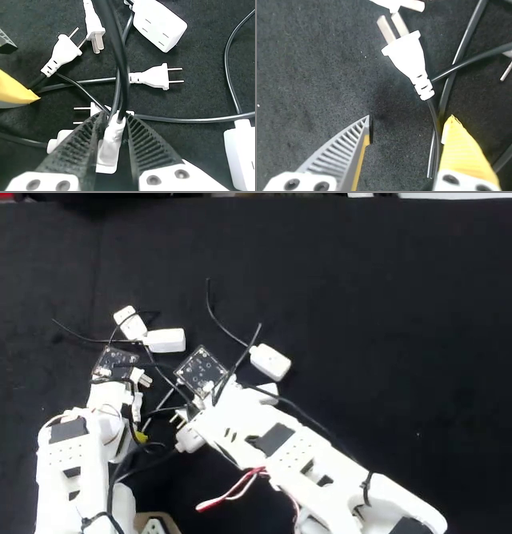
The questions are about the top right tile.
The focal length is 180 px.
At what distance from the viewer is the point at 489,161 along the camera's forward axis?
12.3 cm

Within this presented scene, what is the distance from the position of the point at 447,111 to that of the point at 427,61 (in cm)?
3.6

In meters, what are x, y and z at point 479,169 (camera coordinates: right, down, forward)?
(0.041, 0.031, 0.075)

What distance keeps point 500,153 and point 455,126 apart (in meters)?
0.046

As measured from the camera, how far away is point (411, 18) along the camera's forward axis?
4.47 inches

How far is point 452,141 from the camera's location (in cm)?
9.2

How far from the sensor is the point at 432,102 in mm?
120

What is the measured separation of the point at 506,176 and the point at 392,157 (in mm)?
79

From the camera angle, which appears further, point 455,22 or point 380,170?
point 380,170

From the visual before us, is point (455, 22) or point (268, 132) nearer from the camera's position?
point (455, 22)

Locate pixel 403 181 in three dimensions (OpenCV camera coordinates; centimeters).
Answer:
(1.8, 6.6, 13.7)

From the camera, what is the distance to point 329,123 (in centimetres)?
13.7

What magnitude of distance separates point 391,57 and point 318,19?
0.060m

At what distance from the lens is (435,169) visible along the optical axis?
0.129 meters

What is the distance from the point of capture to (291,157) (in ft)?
0.490

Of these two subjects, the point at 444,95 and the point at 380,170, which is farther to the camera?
the point at 380,170

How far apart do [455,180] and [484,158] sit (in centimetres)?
2.3

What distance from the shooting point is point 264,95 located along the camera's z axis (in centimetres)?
14.2

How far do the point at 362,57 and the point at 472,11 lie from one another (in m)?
0.072

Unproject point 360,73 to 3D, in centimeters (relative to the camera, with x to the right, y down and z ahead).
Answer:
(-1.4, -1.4, 12.6)

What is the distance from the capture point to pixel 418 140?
128mm
